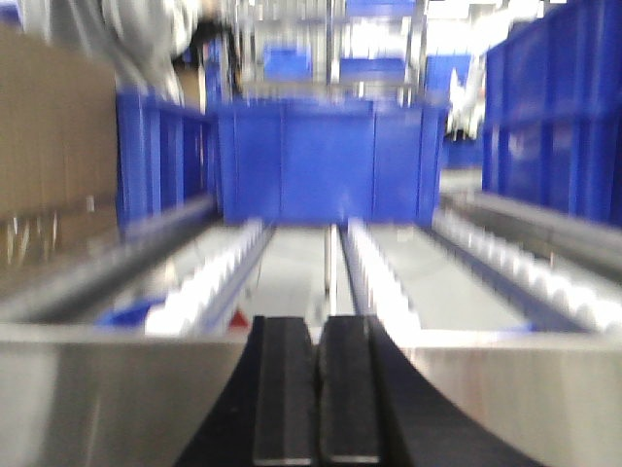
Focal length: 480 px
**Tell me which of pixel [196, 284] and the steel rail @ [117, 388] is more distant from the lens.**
pixel [196, 284]

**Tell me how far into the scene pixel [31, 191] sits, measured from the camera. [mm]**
442 millimeters

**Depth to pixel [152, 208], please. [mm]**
631 millimeters

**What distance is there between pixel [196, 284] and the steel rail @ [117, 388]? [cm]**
19.2 centimeters

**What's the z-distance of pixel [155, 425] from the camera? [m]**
0.206 meters

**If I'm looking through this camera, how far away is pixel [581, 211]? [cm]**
65.7 centimeters

